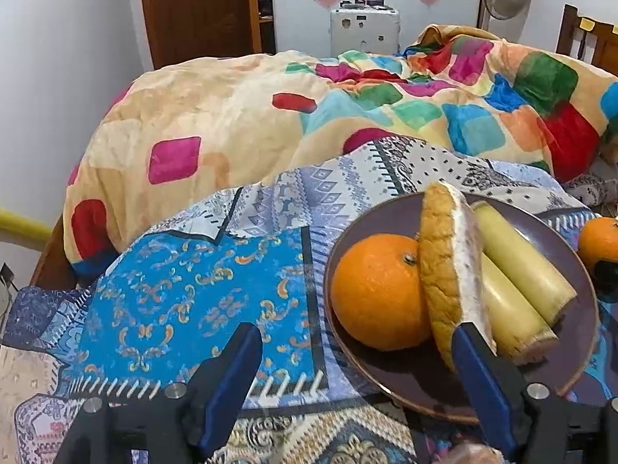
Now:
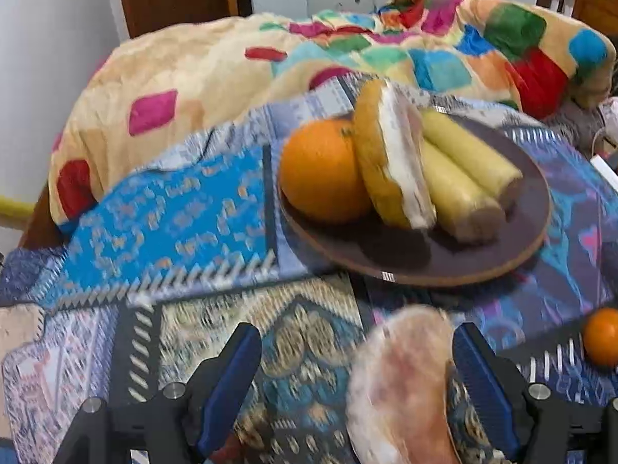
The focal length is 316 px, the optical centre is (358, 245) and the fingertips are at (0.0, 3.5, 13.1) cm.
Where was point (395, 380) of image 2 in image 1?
out of view
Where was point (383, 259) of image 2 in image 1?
[438, 391]
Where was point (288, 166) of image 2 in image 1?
[346, 294]
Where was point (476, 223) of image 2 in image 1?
[531, 354]
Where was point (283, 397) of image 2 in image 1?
out of view
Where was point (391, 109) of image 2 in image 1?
[462, 240]
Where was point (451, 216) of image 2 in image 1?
[509, 347]
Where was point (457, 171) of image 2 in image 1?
[511, 290]
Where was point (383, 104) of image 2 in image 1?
[455, 235]
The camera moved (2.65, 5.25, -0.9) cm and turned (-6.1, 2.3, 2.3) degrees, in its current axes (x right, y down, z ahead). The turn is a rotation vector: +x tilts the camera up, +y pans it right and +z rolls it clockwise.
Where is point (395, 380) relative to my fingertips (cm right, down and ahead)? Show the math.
In image 1: out of view, so can't triangulate
Depth by eye ~ 11.8 cm
Right of the camera ~ 1.5 cm
Down from the camera ~ 5.4 cm
Offset = (right, down, depth) - fingertips = (1.5, 5.4, 11.8) - (0.0, 3.5, 13.1) = (1.5, 1.9, -1.3) cm
If I closed now, would that point be between the fingertips? maybe
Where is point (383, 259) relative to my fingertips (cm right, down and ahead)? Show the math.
In image 1: (438, 391)
Lens distortion: too large to triangulate
Depth by eye ~ 17.2 cm
Right of the camera = (x - centre x) * depth / focal length = (383 - 358) * 17.2 / 316 = 1.4 cm
Down from the camera = (y - centre y) * depth / focal length = (259 - 245) * 17.2 / 316 = 0.8 cm
Offset = (right, down, depth) - fingertips = (1.4, 0.8, 17.2) - (0.0, 3.5, 13.1) = (1.4, -2.7, 4.1) cm
If I closed now, would that point be between the fingertips? no
